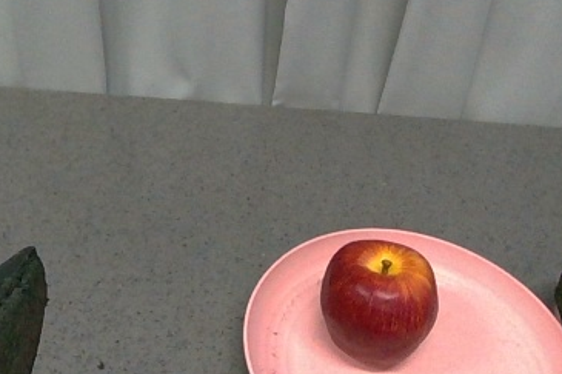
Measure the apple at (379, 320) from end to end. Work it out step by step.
True span ≈ 8.4 cm
Edges: (379, 240), (379, 367)
Apparent span = 367 − 240 = 127 px
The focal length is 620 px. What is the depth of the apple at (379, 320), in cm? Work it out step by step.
Depth = focal length × true span ÷ apparent span = 620 × 8.4 ÷ 127 = 41.0 cm
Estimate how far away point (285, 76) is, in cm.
72.1
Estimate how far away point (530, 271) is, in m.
0.528
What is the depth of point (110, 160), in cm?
63.6
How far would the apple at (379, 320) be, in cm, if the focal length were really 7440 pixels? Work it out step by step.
Depth = focal length × true span ÷ apparent span = 7440 × 8.4 ÷ 127 = 492.1 cm
